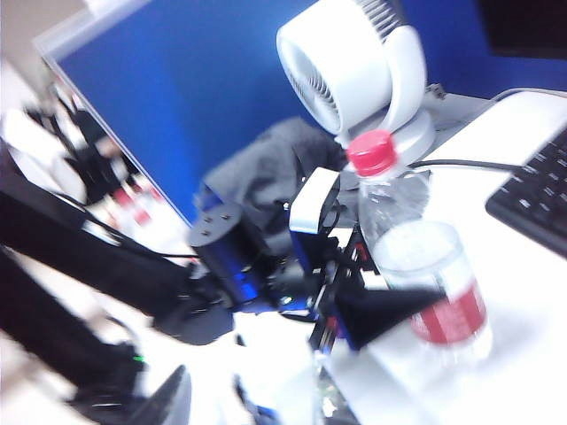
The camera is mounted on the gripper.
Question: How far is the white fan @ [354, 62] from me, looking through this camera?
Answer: 59.2 cm.

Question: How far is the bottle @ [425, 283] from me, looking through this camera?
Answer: 26.4 cm.

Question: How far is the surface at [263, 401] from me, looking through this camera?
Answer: 46.8 cm.

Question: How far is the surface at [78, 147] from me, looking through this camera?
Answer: 229.4 cm.

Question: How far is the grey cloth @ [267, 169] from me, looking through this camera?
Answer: 60.8 cm.

